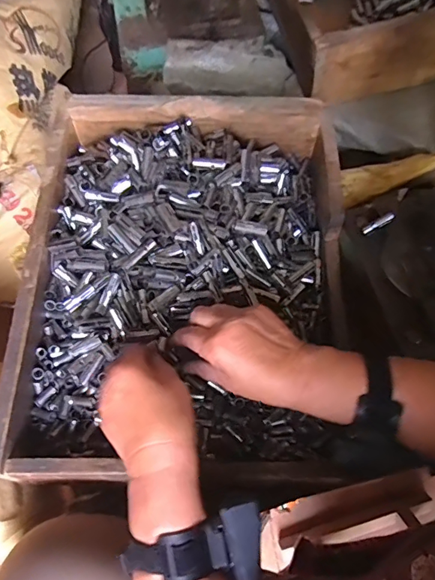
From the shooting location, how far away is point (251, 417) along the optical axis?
462 millimetres

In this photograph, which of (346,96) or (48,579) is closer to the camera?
(48,579)

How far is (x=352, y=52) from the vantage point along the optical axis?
25.72 inches

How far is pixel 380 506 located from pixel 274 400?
20.89 inches

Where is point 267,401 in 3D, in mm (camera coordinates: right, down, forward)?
(45, 100, 397)

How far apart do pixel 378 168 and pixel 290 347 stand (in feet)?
1.270

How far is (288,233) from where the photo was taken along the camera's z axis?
56.2cm

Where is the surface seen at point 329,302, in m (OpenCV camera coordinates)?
(0.127, 0.017, 0.522)

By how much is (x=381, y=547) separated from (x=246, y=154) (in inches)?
18.60

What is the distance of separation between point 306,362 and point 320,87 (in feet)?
1.538

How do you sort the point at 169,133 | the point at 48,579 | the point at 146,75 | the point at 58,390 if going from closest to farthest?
the point at 48,579 < the point at 58,390 < the point at 169,133 < the point at 146,75

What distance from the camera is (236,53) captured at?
69.5 cm

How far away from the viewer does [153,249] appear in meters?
0.500

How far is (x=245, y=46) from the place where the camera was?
69.4cm

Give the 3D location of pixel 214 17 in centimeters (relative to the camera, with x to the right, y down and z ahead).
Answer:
(-0.6, -39.1, 72.2)

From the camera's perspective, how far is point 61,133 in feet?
1.843

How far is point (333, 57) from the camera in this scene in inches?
25.90

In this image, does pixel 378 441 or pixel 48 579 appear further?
pixel 378 441

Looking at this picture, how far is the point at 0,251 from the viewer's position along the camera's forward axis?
75.7 cm

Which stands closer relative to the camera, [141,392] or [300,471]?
[141,392]

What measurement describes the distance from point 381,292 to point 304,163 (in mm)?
207

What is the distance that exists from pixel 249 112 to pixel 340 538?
2.306 feet

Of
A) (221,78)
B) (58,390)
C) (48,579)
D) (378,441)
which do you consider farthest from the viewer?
(221,78)
